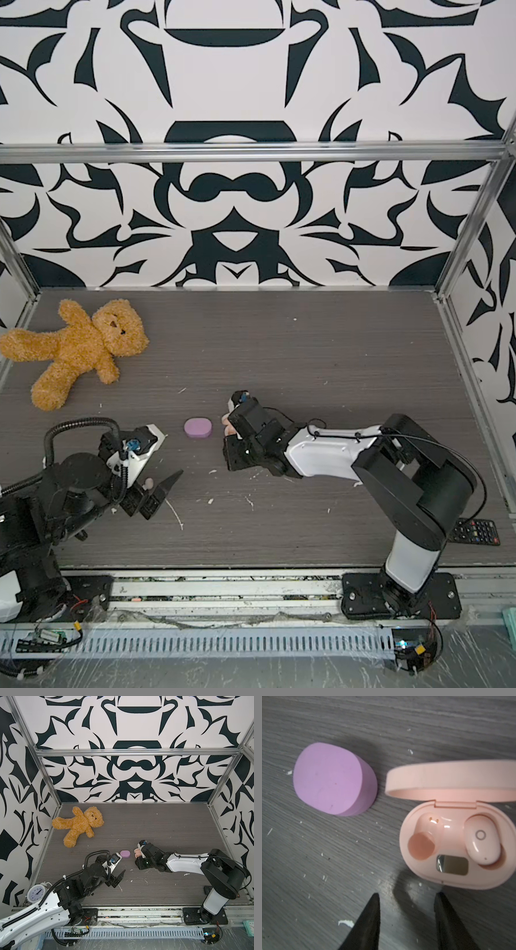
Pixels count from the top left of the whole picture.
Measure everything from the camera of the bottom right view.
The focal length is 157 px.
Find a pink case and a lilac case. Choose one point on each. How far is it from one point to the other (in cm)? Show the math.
Pink case: at (459, 839), depth ~ 7.9 cm
Lilac case: at (335, 785), depth ~ 9.7 cm
Difference across the image ~ 7.6 cm
Depth difference = 9.7 - 7.9 = 1.8 cm
Distance = sqrt(difference across the image**2 + depth difference**2) = sqrt(7.6**2 + 1.8**2) = 7.8 cm
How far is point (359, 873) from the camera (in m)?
0.118
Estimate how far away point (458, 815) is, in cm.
8.0
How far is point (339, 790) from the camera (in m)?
0.097
